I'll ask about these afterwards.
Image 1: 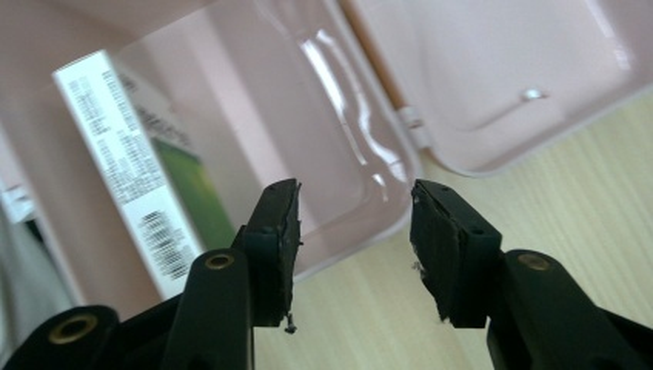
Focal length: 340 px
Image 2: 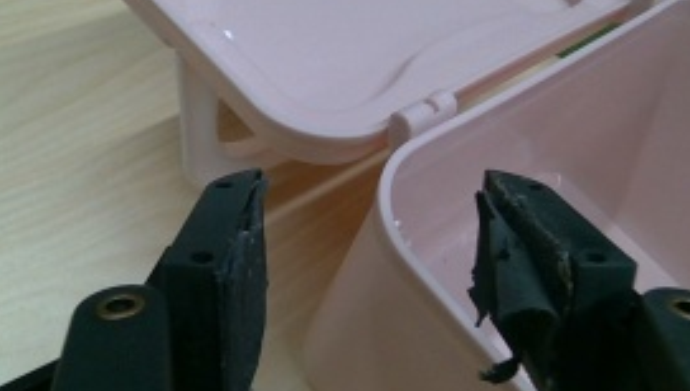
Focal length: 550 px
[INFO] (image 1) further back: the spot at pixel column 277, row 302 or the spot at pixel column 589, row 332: the spot at pixel column 277, row 302
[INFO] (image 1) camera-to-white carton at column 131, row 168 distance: 6.9 inches
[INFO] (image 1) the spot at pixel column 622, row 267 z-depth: 10.8 inches
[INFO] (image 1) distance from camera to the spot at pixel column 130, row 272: 6.9 inches
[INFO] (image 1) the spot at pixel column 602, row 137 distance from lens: 10.9 inches
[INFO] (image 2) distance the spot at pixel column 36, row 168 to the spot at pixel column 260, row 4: 5.2 inches
